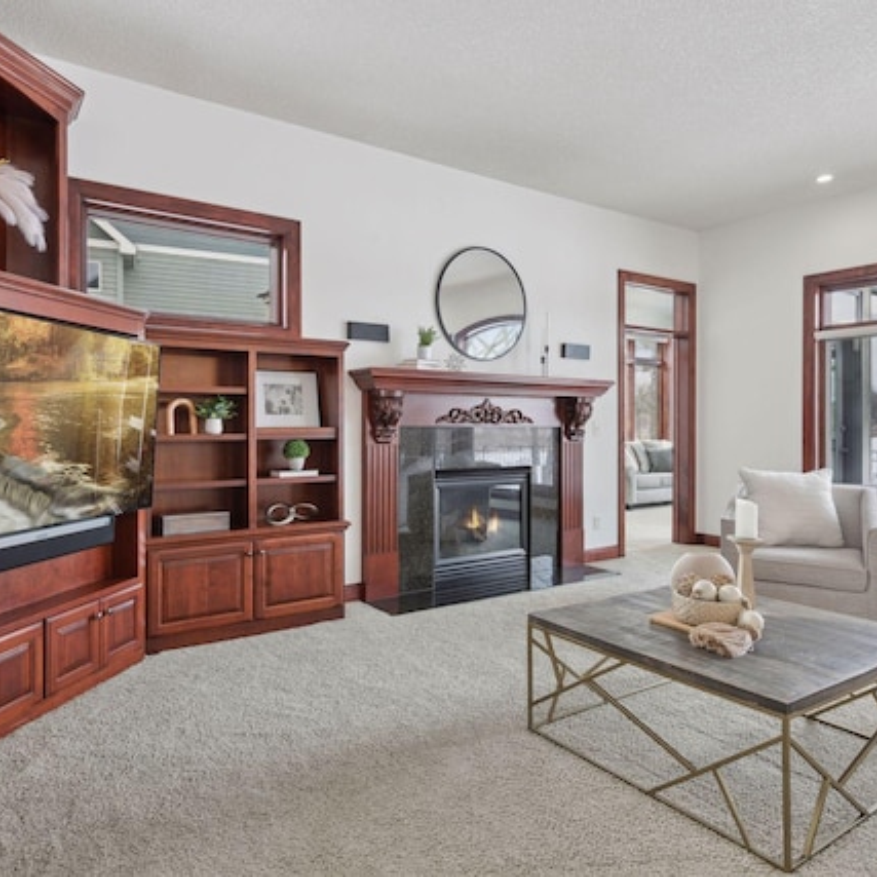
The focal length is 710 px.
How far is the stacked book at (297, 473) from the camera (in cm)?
415.6
